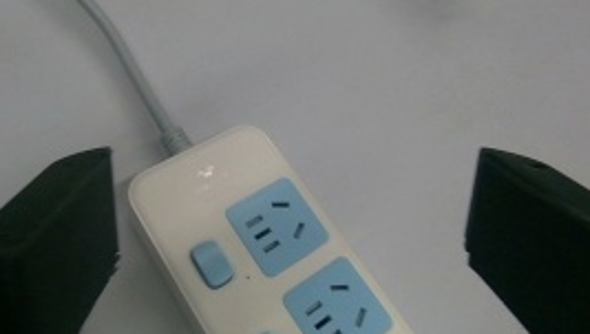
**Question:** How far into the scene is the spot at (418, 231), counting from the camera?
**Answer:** About 25.6 cm.

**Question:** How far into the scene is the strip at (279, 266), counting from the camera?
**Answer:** About 19.7 cm.

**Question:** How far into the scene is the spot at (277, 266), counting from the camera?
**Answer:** About 19.7 cm.

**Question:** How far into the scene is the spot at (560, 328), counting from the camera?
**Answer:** About 8.1 cm.

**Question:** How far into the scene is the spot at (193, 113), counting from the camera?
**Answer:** About 25.3 cm.

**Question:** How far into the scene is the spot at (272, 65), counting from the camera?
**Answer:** About 28.1 cm.

